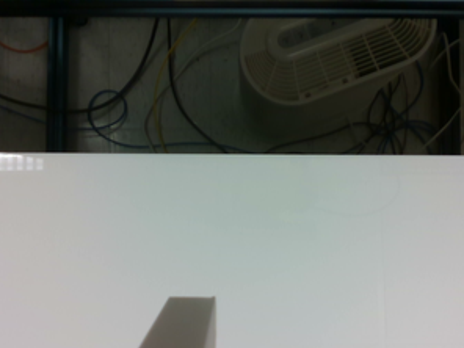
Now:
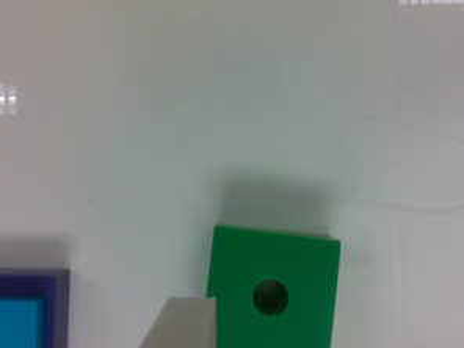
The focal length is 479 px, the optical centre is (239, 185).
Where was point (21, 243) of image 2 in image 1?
out of view
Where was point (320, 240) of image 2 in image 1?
out of view
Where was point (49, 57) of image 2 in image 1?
[124, 302]
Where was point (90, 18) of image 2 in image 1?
[147, 280]
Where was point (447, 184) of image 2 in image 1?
out of view
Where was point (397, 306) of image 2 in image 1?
out of view
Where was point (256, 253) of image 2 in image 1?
out of view
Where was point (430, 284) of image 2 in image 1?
out of view
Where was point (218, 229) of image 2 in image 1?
out of view
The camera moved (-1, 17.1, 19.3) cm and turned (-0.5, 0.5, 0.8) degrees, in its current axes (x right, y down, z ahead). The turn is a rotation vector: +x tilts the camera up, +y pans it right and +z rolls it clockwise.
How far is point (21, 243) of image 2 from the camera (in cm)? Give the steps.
Same point in image 1: out of view, so can't triangulate
Depth by eye ≈ 24.9 cm
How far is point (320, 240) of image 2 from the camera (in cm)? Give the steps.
Same point in image 1: out of view, so can't triangulate
Depth by eye ≈ 21.9 cm
